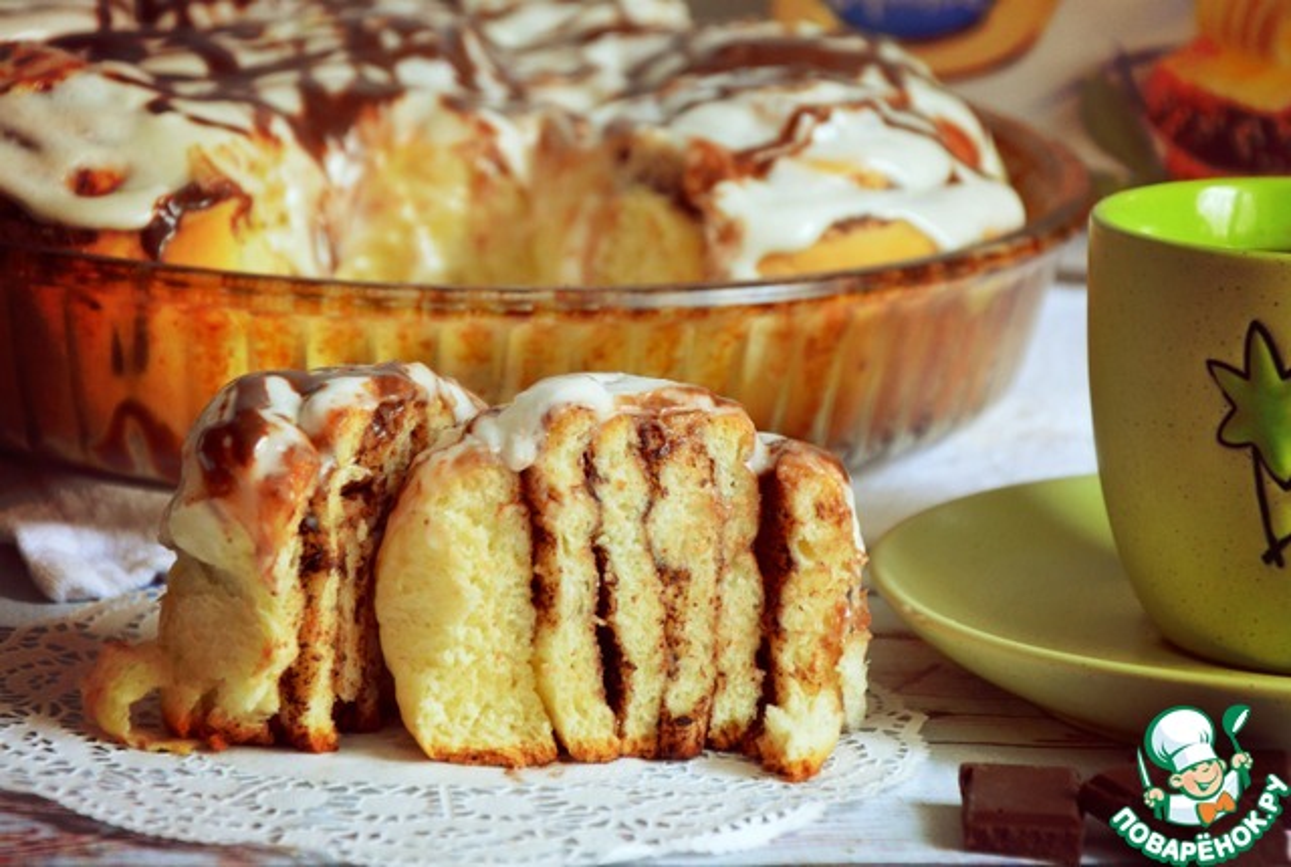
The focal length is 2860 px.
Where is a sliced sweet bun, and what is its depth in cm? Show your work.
Position in the image: (503, 575)
Endpoints: (176, 569), (860, 587)
Apparent size = √((860 − 176)² + (587 − 569)²) = 684 px
Real size ≈ 12.0 cm
Distance = focal length × real size ÷ apparent size = 2860 × 12.0 ÷ 684 = 50.2 cm
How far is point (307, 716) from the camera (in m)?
0.501
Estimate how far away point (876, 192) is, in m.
0.679
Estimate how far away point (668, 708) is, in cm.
50.4
